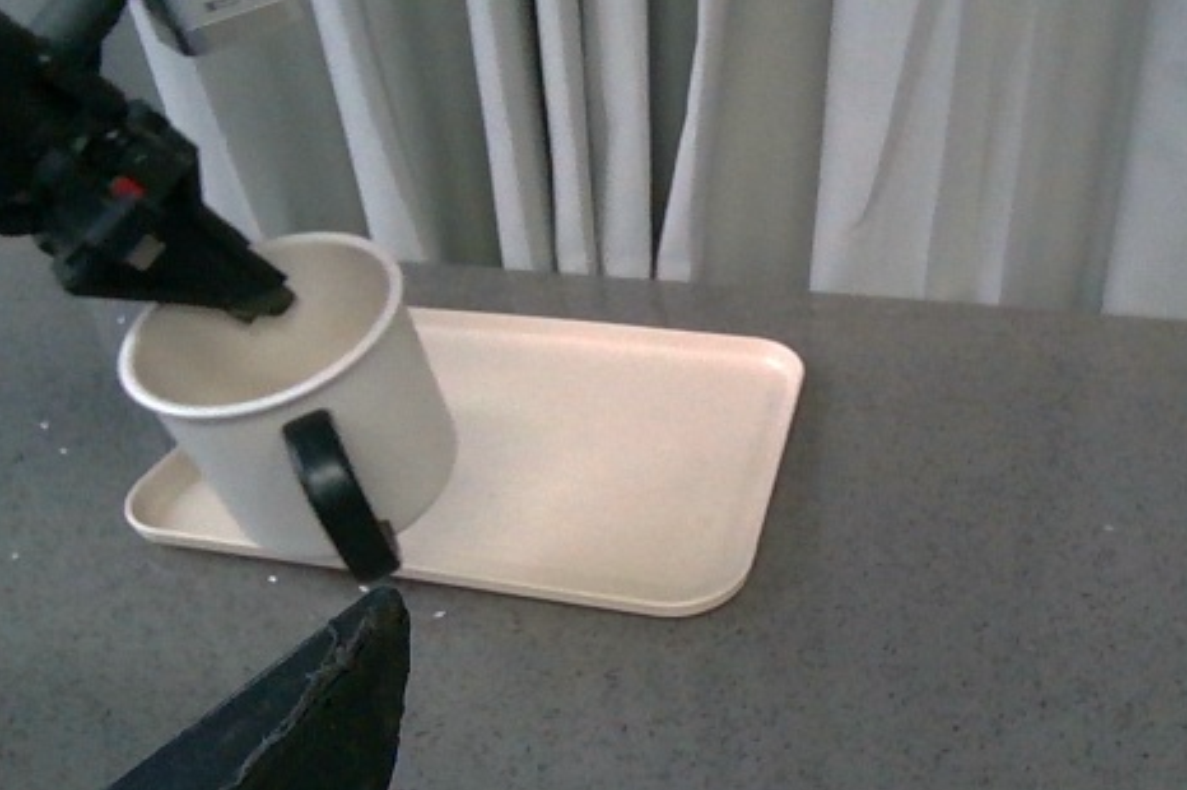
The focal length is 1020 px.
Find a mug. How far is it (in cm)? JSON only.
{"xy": [314, 419], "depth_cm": 36.8}
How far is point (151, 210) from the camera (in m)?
0.326
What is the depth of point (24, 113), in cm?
30.3
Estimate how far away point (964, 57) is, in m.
0.575
